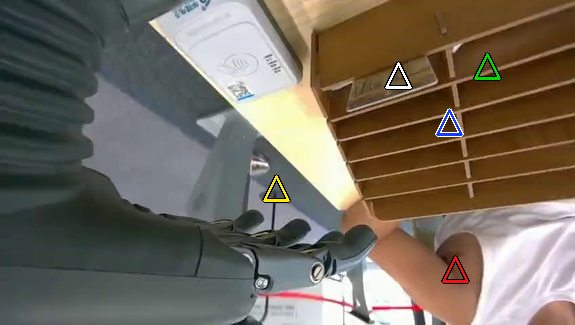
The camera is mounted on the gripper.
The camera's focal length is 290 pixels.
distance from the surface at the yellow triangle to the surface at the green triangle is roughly 247.6 centimeters
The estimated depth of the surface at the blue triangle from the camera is 25.1 centimeters.
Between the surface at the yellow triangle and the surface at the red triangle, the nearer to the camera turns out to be the surface at the red triangle.
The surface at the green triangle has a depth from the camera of 20.5 centimeters.
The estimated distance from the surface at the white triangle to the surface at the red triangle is 62.5 centimeters.
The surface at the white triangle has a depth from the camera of 19.9 centimeters.
